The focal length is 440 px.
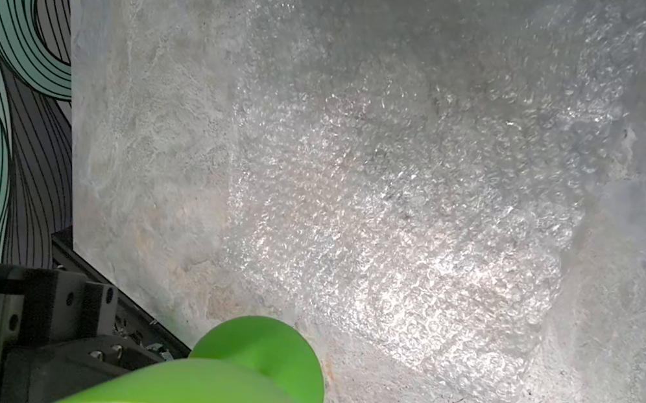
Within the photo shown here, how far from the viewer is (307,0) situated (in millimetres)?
364

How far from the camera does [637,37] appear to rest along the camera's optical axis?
9.64 inches

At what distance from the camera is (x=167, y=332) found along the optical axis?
53.0cm

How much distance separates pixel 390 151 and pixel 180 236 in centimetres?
27.3

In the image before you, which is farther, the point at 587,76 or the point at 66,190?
the point at 66,190

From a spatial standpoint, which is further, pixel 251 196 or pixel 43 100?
pixel 43 100

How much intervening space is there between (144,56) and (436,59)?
0.327 metres

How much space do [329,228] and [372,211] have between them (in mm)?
45

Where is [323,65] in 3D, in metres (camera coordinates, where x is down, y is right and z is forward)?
(-0.096, 0.000, 0.360)

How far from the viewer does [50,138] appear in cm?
65.8

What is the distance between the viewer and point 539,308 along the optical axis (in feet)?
0.920

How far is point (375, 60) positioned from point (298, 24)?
76mm

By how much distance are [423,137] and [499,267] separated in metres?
0.099

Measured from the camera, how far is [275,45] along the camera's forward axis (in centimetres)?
38.6

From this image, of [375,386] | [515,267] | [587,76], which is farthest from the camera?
[375,386]

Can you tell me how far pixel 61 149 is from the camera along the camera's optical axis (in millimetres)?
675

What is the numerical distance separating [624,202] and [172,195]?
413 mm

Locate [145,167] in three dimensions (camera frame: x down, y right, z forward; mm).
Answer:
(-34, -204, 514)

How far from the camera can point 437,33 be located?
0.307 m

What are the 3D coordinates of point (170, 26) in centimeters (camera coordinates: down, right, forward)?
(-15.7, -15.0, 46.1)

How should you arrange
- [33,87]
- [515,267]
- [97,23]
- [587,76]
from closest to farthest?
[587,76], [515,267], [97,23], [33,87]

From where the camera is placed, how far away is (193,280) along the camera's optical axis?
0.489 meters

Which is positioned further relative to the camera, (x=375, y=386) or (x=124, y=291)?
(x=124, y=291)
